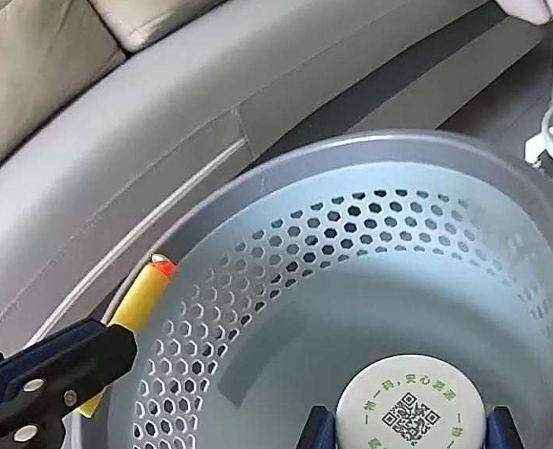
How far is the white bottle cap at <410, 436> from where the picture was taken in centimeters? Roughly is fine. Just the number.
10
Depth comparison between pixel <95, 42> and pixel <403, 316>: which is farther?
pixel <95, 42>
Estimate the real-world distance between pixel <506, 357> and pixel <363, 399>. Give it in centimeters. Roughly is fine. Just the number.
21
